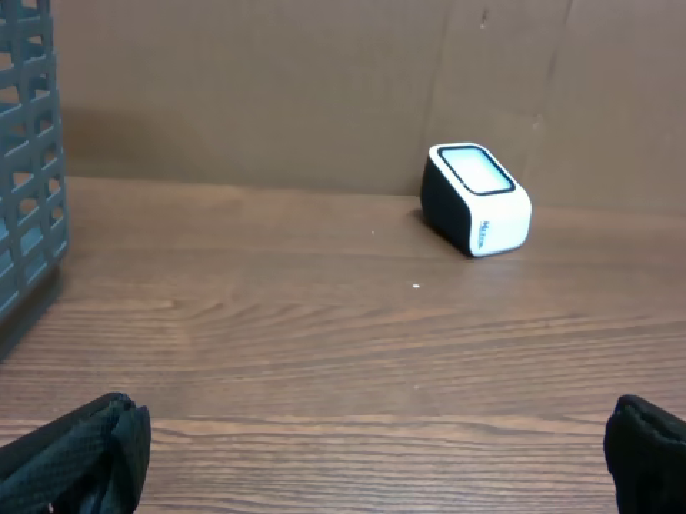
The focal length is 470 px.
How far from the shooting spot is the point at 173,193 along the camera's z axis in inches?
22.78

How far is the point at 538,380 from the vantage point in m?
0.347

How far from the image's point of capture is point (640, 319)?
1.405ft

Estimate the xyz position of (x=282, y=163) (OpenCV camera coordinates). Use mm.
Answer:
(-80, -124, 619)

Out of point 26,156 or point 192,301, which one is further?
point 192,301

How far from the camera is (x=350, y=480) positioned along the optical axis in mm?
265

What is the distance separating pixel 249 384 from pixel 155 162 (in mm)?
402

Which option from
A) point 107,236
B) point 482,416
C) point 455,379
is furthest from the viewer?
point 107,236

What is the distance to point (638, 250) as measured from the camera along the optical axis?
1.824 ft

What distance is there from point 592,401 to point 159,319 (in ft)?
1.101

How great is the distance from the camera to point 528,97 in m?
0.582

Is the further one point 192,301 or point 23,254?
point 192,301

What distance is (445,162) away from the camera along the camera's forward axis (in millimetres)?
515

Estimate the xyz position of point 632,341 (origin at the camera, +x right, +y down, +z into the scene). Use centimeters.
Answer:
(25.5, 7.5, 39.7)

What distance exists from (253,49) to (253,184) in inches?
6.59

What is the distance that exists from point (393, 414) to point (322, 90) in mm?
412

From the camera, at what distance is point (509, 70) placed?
56.5cm

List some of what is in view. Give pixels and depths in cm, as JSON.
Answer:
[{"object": "scanner", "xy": [476, 217], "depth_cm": 47.9}]
